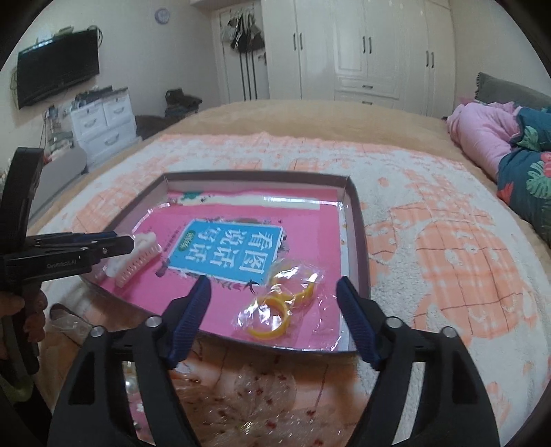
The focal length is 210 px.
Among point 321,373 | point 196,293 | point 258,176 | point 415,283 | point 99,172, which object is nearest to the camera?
point 196,293

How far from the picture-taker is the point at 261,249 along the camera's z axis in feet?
0.732

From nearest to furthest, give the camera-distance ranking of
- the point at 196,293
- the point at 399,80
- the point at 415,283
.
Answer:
1. the point at 196,293
2. the point at 415,283
3. the point at 399,80

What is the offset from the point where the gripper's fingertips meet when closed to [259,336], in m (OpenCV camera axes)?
(-0.012, 0.048, 0.016)

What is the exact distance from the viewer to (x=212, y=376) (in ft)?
0.408

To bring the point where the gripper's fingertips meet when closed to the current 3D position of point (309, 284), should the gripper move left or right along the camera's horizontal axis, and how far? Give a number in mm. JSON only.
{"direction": "right", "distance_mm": 29}

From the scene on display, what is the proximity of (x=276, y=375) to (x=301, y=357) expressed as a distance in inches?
0.91

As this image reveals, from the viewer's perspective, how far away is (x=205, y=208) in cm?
29.1

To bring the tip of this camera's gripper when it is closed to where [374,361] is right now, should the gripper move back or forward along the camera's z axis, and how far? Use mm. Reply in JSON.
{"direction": "back", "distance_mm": 70}

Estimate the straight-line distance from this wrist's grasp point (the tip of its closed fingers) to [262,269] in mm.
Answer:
76

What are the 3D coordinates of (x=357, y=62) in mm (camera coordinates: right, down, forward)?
(949, -1853, 1722)

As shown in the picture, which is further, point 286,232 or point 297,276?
point 286,232

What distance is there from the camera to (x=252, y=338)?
0.149m

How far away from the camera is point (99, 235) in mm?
155

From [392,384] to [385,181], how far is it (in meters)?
0.343

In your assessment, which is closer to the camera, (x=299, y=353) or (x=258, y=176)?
(x=299, y=353)

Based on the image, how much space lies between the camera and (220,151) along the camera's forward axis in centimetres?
47.4

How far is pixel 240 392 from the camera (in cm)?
11.4

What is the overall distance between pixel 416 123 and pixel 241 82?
2759 mm

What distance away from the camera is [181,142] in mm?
593

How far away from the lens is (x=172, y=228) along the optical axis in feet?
0.856

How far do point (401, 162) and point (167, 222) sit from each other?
1.534 ft

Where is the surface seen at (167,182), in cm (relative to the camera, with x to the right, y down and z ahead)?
(-18.6, -7.6, 33.1)

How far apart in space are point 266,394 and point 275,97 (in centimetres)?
275.5

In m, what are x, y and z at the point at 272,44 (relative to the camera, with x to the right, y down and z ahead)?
(-0.016, -2.157, 1.819)

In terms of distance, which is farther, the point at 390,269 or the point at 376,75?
the point at 376,75

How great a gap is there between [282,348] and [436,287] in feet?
0.539
